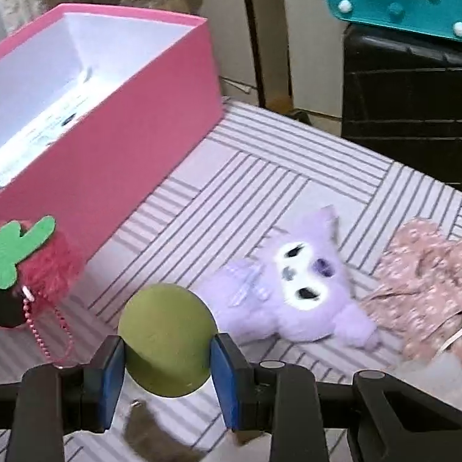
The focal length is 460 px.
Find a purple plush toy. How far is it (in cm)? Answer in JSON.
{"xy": [294, 284], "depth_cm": 26.5}
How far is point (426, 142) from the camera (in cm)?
79.5
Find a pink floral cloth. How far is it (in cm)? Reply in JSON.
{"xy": [440, 291], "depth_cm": 24.0}
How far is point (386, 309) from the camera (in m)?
0.255
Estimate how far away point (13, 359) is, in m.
0.318
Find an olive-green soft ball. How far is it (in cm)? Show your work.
Location: (166, 339)
Edges: (156, 394), (174, 285)
Size in the image = √((174 − 156)² + (394 − 285)²) = 110 px
Real size ≈ 3.7 cm
Depth = focal length × real size / size in the image = 460 × 3.7 / 110 = 15.5 cm
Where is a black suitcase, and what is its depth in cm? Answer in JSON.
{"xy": [424, 103], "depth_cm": 73.5}
